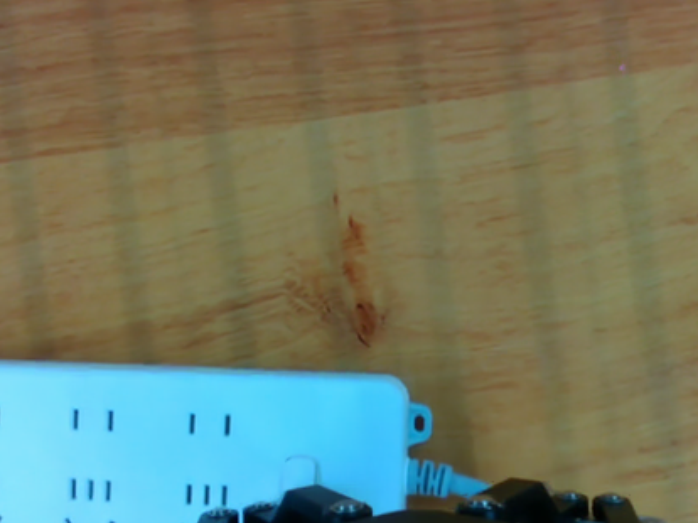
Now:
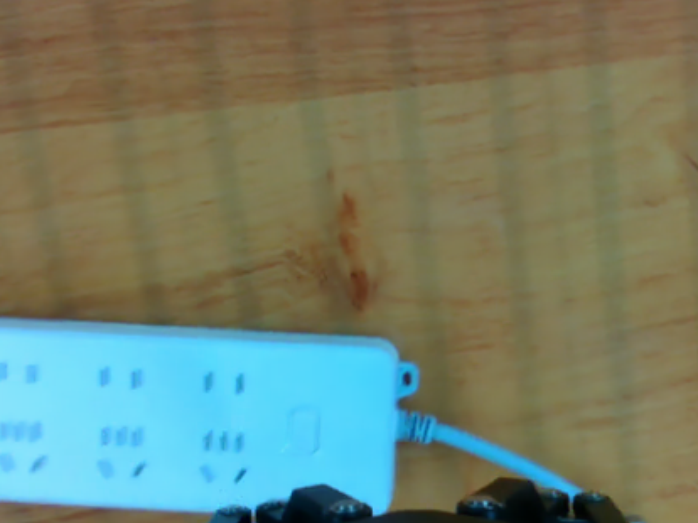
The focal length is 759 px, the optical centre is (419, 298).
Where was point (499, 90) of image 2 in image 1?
[515, 104]
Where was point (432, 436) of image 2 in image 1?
[448, 488]
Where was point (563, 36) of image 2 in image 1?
[581, 47]
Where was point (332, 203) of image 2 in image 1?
[337, 229]
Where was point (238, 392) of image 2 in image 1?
[224, 435]
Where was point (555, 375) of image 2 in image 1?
[590, 418]
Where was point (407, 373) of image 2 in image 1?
[419, 417]
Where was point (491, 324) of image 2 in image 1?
[515, 360]
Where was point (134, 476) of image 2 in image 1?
out of view
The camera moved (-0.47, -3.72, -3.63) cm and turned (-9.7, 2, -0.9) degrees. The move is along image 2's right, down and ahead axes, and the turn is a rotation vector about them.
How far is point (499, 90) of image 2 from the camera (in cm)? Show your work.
Match in image 1: (515, 104)
Lens distortion: small
Corrected for the turn = (515, 104) rotated by (9.7, -2, 0.9) degrees = (497, -38)
Parallax in y = -38 - 90 = -128 px
Pixels from centre = -38 - 298 = -336 px
Depth = (focal length * move down - pixels from centre * move ahead) / parallax = (759 * (-3.72) - (-336) * (-3.63)) / (-128) = (-2823.48 - 1219.68) / (-128) = -4043.16 / (-128) = 31.6 cm
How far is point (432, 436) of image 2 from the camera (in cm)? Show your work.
Match in image 1: (448, 488)
Lens distortion: small
Corrected for the turn = (448, 488) rotated by (9.7, -2, 0.9) degrees = (419, 356)
Parallax in y = 356 - 436 = -80 px
Pixels from centre = 356 - 298 = 58 px
Depth = (focal length * move down - pixels from centre * move ahead) / parallax = (759 * (-3.72) - 58 * (-3.63)) / (-80) = (-2823.48 - (-210.54)) / (-80) = -2612.94 / (-80) = 32.7 cm
